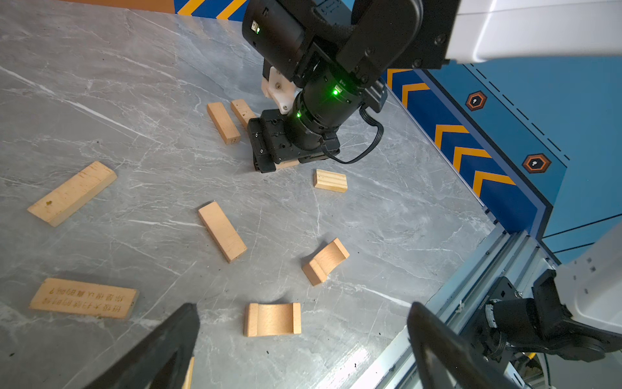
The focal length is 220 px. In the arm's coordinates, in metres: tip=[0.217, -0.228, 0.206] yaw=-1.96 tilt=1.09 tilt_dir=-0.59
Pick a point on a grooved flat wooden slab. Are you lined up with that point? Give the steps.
Grooved flat wooden slab: pixel (330, 181)
Spot straight below the gripper: (239, 334)
Gap right in the image ≈ 0.123 m
Gap up in the image ≈ 0.214 m
Image right, in the arm's axes = (cos(yaw), sin(yaw)) = (cos(-1.96), sin(-1.96)) = (-0.379, -0.925)
Image up, in the arm's axes = (-sin(yaw), cos(yaw)) = (0.925, -0.379)
Move = gap right × image right + gap up × image up = 0.123 × (-0.379, -0.925) + 0.214 × (0.925, -0.379) = (0.151, -0.195) m
New position = tip + move = (0.217, -0.228) + (0.151, -0.195) = (0.368, -0.423) m
Length of the move = √(0.151² + (-0.195)²) = 0.247 m
Lined up (within 0.02 m)? 0.247 ≥ 0.02, so no
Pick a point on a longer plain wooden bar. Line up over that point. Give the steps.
Longer plain wooden bar: pixel (222, 231)
Spot straight below the gripper: (239, 334)
Gap right in the image ≈ -0.039 m
Gap up in the image ≈ 0.103 m
Image right, in the arm's axes = (cos(yaw), sin(yaw)) = (cos(-1.96), sin(-1.96)) = (-0.379, -0.925)
Image up, in the arm's axes = (-sin(yaw), cos(yaw)) = (0.925, -0.379)
Move = gap right × image right + gap up × image up = -0.039 × (-0.379, -0.925) + 0.103 × (0.925, -0.379) = (0.110, -0.003) m
New position = tip + move = (0.217, -0.228) + (0.110, -0.003) = (0.327, -0.231) m
Length of the move = √(0.110² + (-0.003)²) = 0.110 m
Lined up to begin with (within 0.02 m)? 0.110 ≥ 0.02, so no
